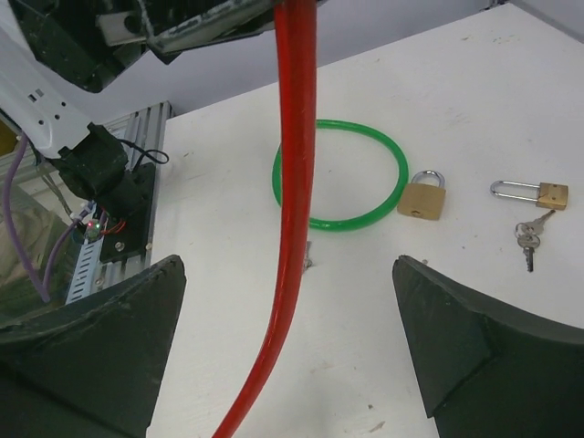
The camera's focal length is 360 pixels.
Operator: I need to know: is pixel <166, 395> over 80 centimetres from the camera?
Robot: no
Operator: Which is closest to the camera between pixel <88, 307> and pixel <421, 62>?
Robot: pixel <88, 307>
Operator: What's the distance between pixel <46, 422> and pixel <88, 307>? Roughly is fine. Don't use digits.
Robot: three centimetres
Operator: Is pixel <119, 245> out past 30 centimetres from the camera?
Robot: yes
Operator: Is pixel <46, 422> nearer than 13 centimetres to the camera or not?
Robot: yes
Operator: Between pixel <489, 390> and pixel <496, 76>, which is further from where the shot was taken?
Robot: pixel <496, 76>
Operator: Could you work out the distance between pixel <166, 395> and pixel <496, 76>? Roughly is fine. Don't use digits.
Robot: sixty-two centimetres
